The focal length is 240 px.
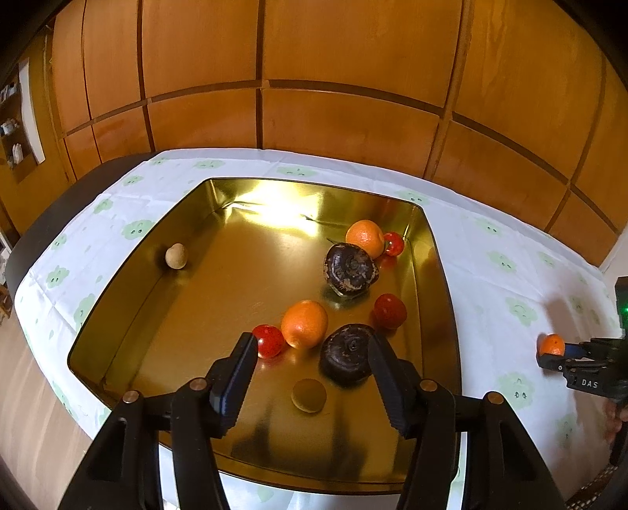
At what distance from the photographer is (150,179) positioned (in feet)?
1.30

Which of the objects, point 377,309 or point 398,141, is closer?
point 377,309

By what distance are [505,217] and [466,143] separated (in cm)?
18.5

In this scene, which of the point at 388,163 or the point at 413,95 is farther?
the point at 388,163

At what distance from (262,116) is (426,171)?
378 millimetres

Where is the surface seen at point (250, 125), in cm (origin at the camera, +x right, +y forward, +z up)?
(-14.1, 46.4, 33.7)

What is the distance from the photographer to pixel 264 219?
0.985 ft

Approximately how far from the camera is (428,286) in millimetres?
206

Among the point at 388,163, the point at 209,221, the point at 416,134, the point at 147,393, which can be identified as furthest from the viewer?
the point at 388,163

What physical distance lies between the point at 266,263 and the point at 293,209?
0.09 m

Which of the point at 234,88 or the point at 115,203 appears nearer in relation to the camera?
the point at 115,203

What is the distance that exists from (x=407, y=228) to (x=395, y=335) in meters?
0.14

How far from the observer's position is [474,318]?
0.729 ft

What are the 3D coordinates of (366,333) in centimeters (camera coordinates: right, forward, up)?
(4.0, 17.3, -4.5)

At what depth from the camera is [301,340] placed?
173 mm

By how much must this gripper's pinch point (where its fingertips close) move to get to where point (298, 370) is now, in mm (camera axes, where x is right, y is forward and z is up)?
(-11, 48, -41)

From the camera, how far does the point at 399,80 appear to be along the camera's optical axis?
0.32m

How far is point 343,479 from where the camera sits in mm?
121

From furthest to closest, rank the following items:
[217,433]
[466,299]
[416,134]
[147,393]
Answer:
1. [416,134]
2. [466,299]
3. [147,393]
4. [217,433]

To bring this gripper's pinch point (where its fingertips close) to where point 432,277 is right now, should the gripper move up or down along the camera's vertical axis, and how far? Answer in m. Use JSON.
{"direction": "up", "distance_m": 0.031}

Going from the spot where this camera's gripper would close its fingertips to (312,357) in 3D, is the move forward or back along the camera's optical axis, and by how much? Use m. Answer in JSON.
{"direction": "forward", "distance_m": 0.057}

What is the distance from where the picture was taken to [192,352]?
7.04 inches

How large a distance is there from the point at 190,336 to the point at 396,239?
230 mm

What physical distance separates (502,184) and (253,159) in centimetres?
54.7

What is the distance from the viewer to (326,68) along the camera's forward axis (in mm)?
337

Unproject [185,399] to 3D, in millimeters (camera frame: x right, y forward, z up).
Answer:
(-42, 64, -42)

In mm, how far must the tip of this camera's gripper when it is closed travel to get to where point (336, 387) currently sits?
70
